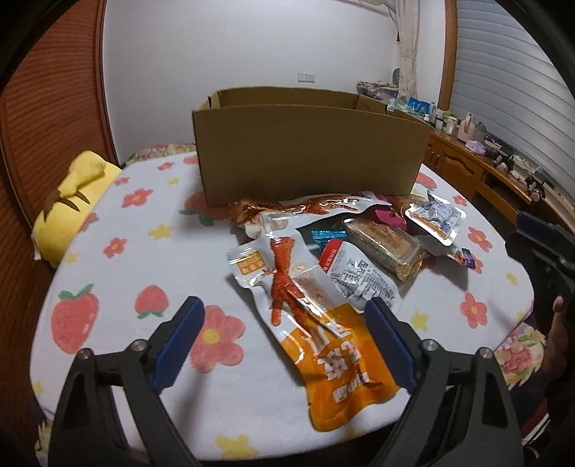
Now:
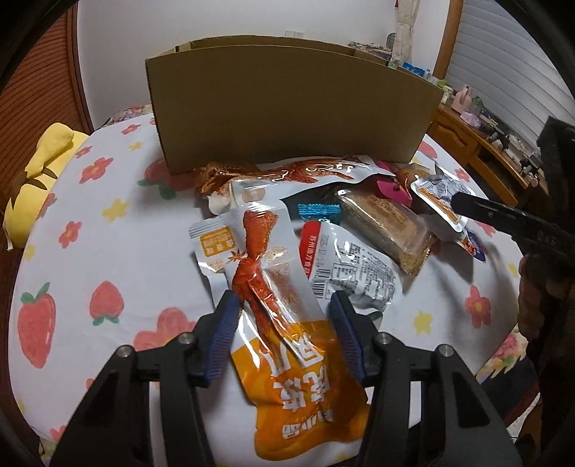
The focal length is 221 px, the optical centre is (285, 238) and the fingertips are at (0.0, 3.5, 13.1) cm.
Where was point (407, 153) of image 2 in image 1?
[406, 187]
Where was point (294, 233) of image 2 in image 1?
[310, 252]
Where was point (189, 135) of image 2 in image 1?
[227, 176]
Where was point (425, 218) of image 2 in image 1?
[419, 238]
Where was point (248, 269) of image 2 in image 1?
[282, 278]
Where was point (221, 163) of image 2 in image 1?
[252, 200]
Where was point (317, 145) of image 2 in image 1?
[329, 184]
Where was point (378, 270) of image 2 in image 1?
[379, 281]
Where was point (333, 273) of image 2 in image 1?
[342, 277]
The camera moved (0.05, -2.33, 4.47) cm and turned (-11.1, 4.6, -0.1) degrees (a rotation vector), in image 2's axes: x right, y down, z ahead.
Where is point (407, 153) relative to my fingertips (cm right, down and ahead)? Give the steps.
Match in image 1: (406, 187)
Lens distortion: too large to triangulate
Depth by eye ~ 24.6 cm
Right of the camera ~ 16.2 cm
Down from the camera ~ -11.3 cm
Offset = (right, down, depth) - fingertips = (16.2, -11.3, 24.6) - (0.0, 3.5, 13.1) = (16.2, -14.8, 11.5) cm
Would closing now pinch that exact spot? no
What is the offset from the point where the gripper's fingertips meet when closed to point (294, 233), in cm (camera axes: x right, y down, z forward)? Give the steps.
Match in image 1: (310, 252)
Lens distortion: small
Without the rotation = (310, 252) rotated by (11.1, -4.6, 0.1) degrees = (292, 209)
Disparity in y = 209 - 233 = -24 px
Pixels from centre = 209 - 238 = -29 px
Depth = (focal length * move down - pixels from centre * move ahead) / disparity = (221 * (-2.33) - (-29) * 4.47) / (-24) = (-514.93 - (-129.63)) / (-24) = -385.3 / (-24) = 16.1 cm
Right of the camera = (x - centre x) * depth / focal length = (294 - 285) * 16.1 / 221 = 0.7 cm
Down from the camera = (y - centre y) * depth / focal length = (233 - 238) * 16.1 / 221 = -0.4 cm
Offset = (right, down, depth) - fingertips = (0.7, -0.4, 16.1) - (0.0, 3.5, 13.1) = (0.7, -3.9, 3.0) cm
Would closing now pinch that exact spot? no
